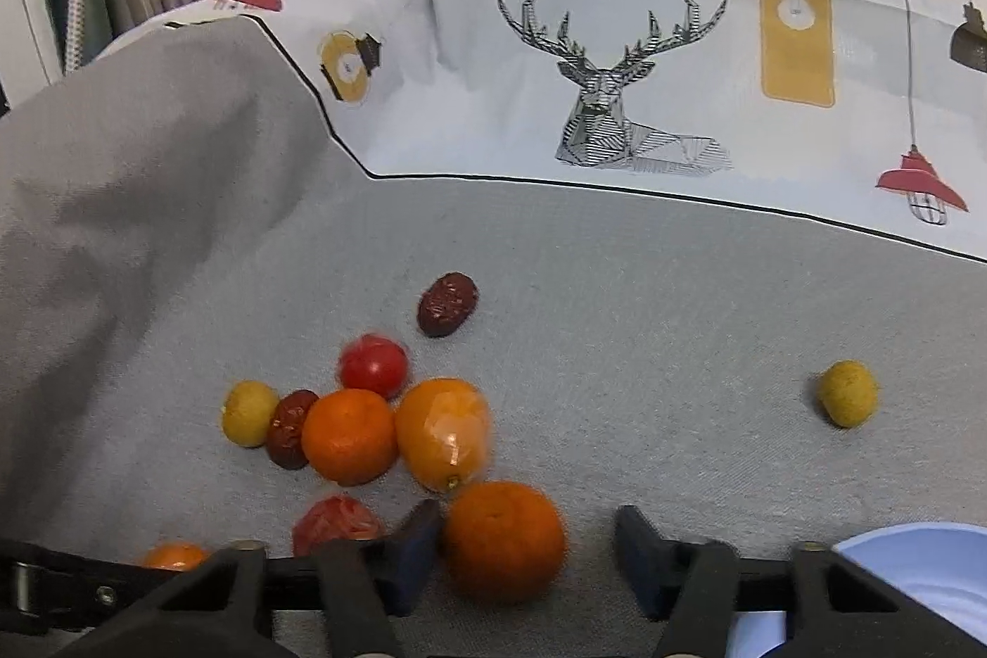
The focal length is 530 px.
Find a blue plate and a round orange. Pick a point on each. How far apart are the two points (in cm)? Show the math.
Blue plate: pixel (947, 576), depth ≈ 12.6 cm
Round orange: pixel (442, 419), depth ≈ 17.7 cm
Gap across the image ≈ 17.6 cm
Depth gap = 17.7 - 12.6 = 5.1 cm
Straight-line distance = √(gap across the image² + depth gap²) = √(17.6² + 5.1²) = 18.3 cm
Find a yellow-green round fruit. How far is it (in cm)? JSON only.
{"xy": [849, 388], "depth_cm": 18.5}
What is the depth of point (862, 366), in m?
0.19
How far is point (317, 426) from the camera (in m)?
0.18
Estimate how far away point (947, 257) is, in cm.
25.5
